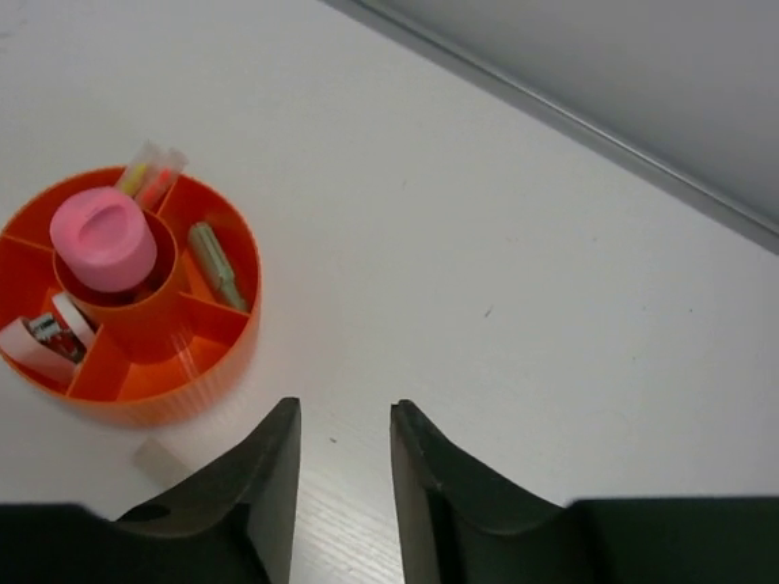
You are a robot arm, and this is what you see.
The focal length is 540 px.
Would a gripper entering from the right border of the photo reach the pink-capped tube sooner than one entering from the left border?
no
Moving the pink-capped tube which way, right or left, would make it more off-centre in the picture?
left
